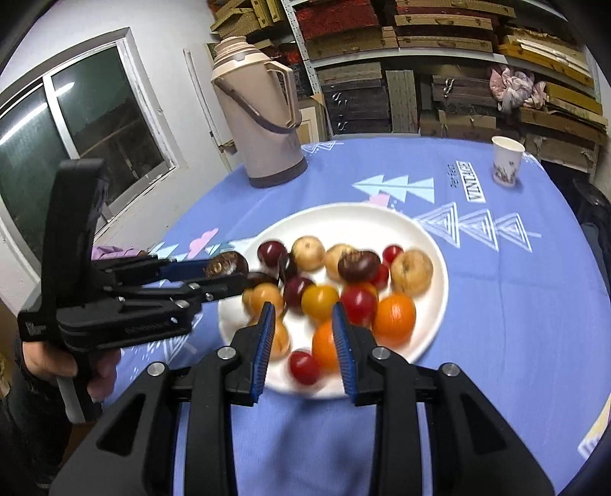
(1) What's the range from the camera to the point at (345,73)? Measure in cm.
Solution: Around 105.6 cm.
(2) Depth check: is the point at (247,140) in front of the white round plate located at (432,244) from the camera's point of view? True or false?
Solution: False.
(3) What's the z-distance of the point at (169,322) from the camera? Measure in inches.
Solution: Around 4.3 in.
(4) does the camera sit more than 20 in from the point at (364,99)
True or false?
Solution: True.
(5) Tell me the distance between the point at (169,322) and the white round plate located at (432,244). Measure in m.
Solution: Around 0.253 m.
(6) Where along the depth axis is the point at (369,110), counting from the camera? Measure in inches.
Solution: Around 46.1 in.
